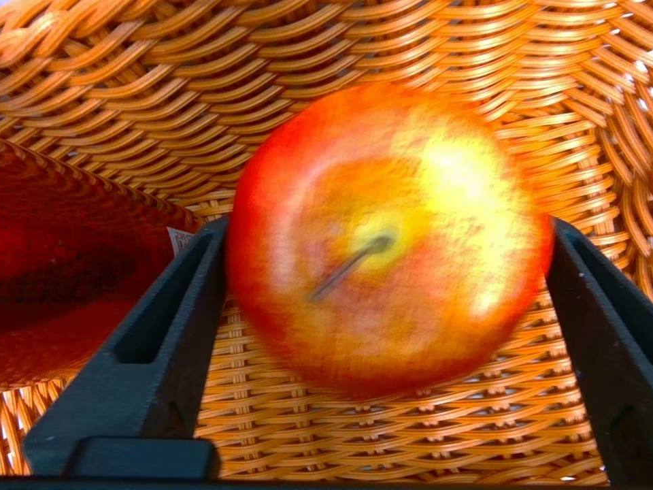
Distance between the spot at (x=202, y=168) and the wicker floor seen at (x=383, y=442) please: 12.4 centimetres
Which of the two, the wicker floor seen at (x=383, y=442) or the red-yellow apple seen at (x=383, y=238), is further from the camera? The wicker floor
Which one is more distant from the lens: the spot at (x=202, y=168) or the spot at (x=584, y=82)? The spot at (x=202, y=168)
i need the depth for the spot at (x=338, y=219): 9.1 centimetres
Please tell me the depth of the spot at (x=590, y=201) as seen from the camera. 14.8 centimetres
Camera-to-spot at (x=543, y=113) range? 15.1 centimetres
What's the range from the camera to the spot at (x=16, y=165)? 9.2 centimetres
